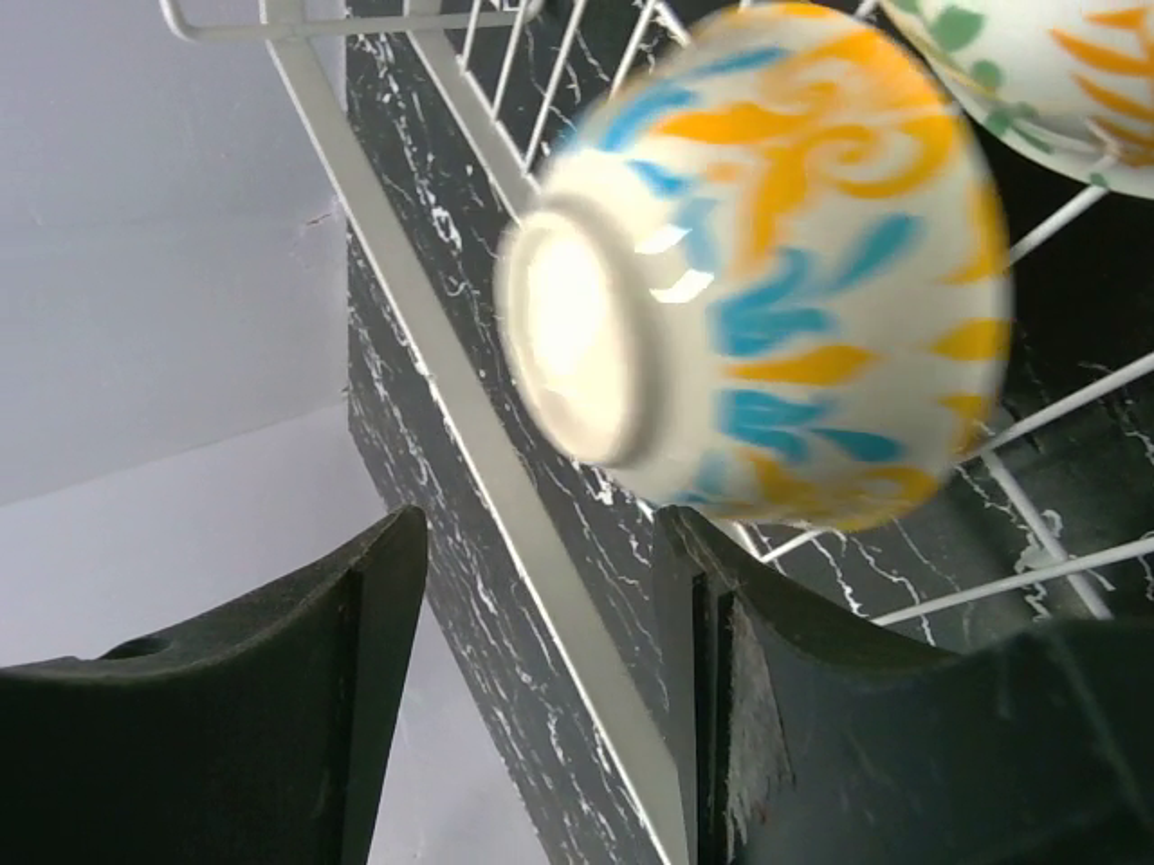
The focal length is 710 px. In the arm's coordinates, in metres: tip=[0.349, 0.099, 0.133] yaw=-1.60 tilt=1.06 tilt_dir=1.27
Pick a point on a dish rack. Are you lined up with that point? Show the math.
Dish rack: at (635, 746)
Where the gripper would land, going straight down: (905, 374)
Gap right in the picture ≈ 0.024 m, ignoring height (the point only appears left of the landing spot because of the viewpoint)
Gap up in the picture ≈ -0.066 m
Picture right, in the arm's axes = (cos(yaw), sin(yaw)) = (cos(-1.60), sin(-1.60)) = (-0.029, -1.000)
Picture up, in the arm's axes = (-sin(yaw), cos(yaw)) = (1.000, -0.029)
Move = gap right * picture right + gap up * picture up = 0.024 * (-0.029, -1.000) + (-0.066) * (1.000, -0.029) = (-0.067, -0.022) m
Target = tip + move = (0.349, 0.099) + (-0.067, -0.022) = (0.282, 0.077) m
Distance to move = sqrt((-0.067)^2 + (-0.022)^2) = 0.071 m
Lined up (within 0.02 m)? 0.071 >= 0.02, so no
